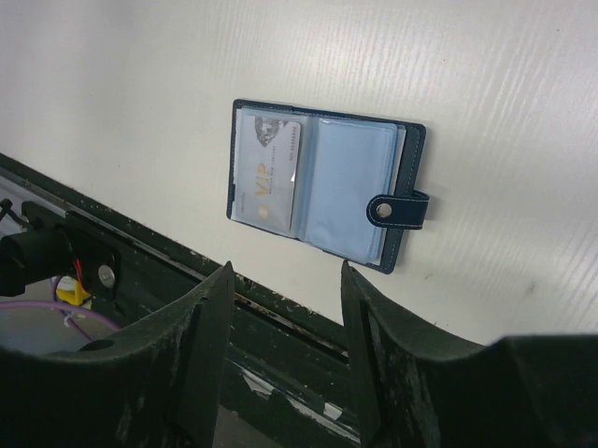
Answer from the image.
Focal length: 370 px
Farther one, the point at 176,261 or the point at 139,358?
the point at 176,261
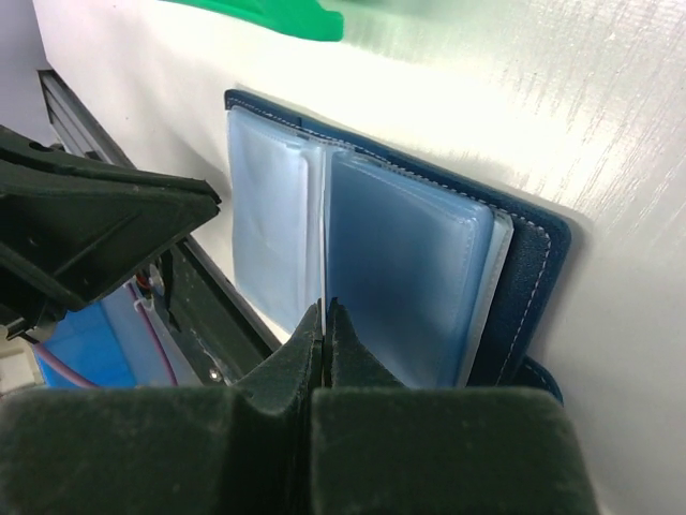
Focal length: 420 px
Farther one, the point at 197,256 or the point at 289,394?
the point at 197,256
